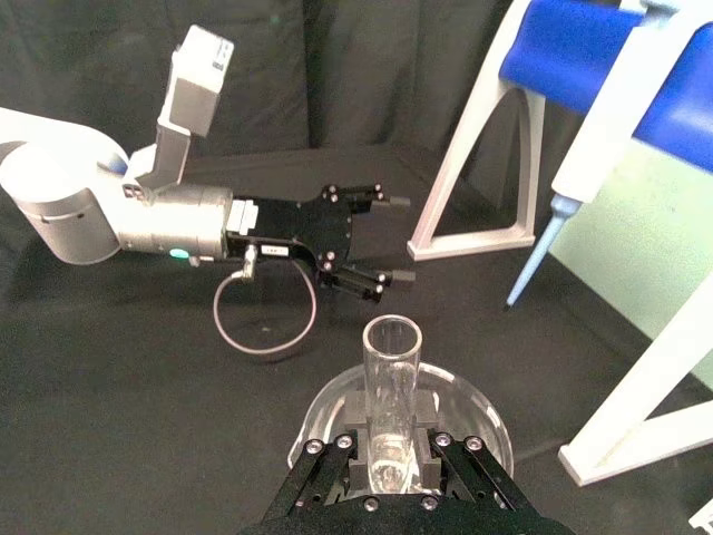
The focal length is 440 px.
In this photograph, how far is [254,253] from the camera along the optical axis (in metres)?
0.336

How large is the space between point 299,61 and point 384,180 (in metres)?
0.223

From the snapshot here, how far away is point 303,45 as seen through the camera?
0.658m

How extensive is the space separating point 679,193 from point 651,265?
12.8cm

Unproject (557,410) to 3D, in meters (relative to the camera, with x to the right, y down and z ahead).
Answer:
(0.166, 0.117, 0.359)

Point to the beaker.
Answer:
[324, 416]

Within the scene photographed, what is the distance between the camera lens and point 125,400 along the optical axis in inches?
13.48

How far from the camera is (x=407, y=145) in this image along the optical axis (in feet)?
2.641

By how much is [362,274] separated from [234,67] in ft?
1.552

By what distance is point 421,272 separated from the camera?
0.498 m

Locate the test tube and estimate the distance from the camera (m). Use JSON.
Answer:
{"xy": [389, 402], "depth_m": 0.138}

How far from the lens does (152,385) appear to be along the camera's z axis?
1.168ft

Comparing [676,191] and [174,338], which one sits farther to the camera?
[676,191]

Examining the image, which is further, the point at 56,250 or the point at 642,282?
the point at 642,282

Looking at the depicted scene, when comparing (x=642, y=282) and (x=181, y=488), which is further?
(x=642, y=282)

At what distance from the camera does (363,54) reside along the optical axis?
70.0cm

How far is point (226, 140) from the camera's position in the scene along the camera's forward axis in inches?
28.30

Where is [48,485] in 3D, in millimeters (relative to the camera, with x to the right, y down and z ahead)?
(-204, 144, 289)

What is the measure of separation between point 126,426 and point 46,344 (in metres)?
0.128
